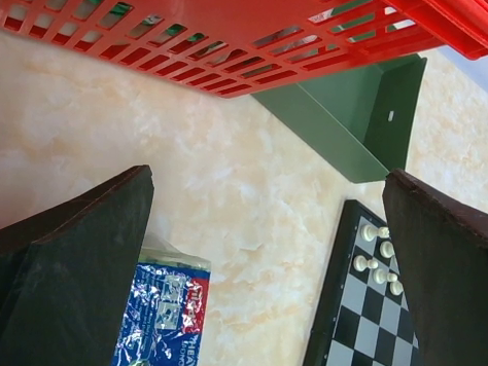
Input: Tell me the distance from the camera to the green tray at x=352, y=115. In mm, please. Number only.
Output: 498
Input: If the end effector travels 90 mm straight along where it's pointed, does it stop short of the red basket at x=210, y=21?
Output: Yep.
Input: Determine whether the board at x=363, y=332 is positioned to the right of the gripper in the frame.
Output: Yep.
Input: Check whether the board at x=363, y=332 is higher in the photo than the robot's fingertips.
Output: Nope.
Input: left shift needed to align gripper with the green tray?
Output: Nope.
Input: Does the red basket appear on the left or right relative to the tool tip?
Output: left
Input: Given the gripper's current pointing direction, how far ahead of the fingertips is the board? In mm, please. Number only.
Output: 21
